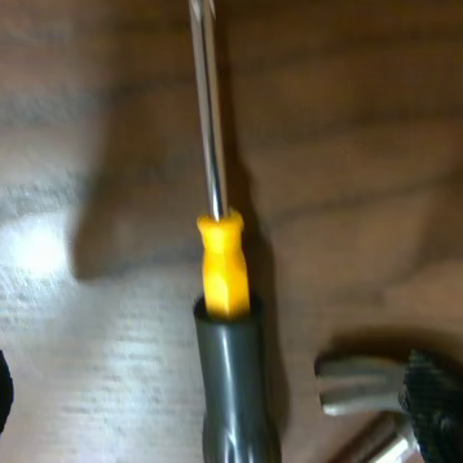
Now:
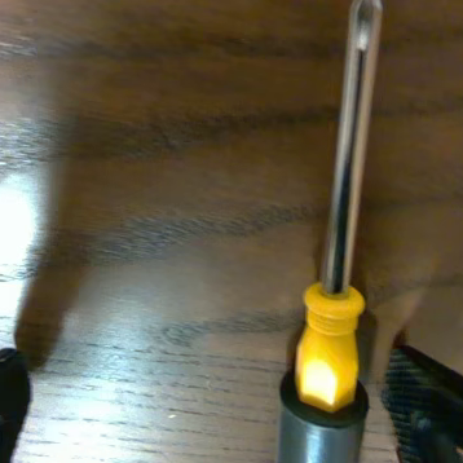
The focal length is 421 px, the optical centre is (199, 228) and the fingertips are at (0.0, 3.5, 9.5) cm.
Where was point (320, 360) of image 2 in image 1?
[215, 275]
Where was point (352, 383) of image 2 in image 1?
[244, 292]
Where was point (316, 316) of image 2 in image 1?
[207, 238]
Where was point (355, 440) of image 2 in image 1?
[254, 338]
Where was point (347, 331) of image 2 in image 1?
[232, 247]
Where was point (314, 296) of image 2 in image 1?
[204, 223]
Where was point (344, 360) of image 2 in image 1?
[229, 268]
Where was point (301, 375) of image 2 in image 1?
[206, 292]
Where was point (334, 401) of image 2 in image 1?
[229, 307]
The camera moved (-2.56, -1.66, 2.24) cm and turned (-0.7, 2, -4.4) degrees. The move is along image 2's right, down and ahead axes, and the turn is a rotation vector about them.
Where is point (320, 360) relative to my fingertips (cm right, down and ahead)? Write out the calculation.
Match in image 1: (215, 275)
Lens distortion: small
With the camera's turn undone = (215, 275) rotated by (0.7, -2, 4.4) degrees = (197, 270)
Disparity in x = 197 - 320 = -123 px
Pixels from centre = 197 - 199 = -2 px
Depth = (focal length × move right - pixels from centre × move ahead) / disparity = (421 × (-2.56) - (-2) × 2.24) / (-123) = (-1077.76 - (-4.48)) / (-123) = -1073.28 / (-123) = 8.7 cm
Right of the camera = (x - centre x) × depth / focal length = (320 - 199) × 8.7 / 421 = 2.5 cm
Down from the camera = (y - centre y) × depth / focal length = (360 - 228) × 8.7 / 421 = 2.7 cm
Offset = (right, down, depth) - fingertips = (2.5, 2.7, 8.7) - (0.0, 3.5, 9.5) = (2.5, -0.8, -0.8) cm
Would the fingertips close on that exact spot? maybe
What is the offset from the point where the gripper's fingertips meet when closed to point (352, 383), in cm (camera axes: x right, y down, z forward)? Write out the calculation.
Match in image 1: (244, 292)
Lens distortion: small
With the camera's turn undone = (244, 292) rotated by (0.7, -2, 4.4) degrees = (224, 289)
Disparity in x = 224 - 352 = -128 px
Pixels from centre = 224 - 199 = 25 px
Depth = (focal length × move right - pixels from centre × move ahead) / disparity = (421 × (-2.56) - 25 × 2.24) / (-128) = (-1077.76 - 56) / (-128) = -1133.76 / (-128) = 8.9 cm
Right of the camera = (x - centre x) × depth / focal length = (352 - 199) × 8.9 / 421 = 3.2 cm
Down from the camera = (y - centre y) × depth / focal length = (383 - 228) × 8.9 / 421 = 3.3 cm
Offset = (right, down, depth) - fingertips = (3.2, 3.3, 8.9) - (0.0, 3.5, 9.5) = (3.2, -0.2, -0.6) cm
Would the fingertips close on that exact spot? maybe
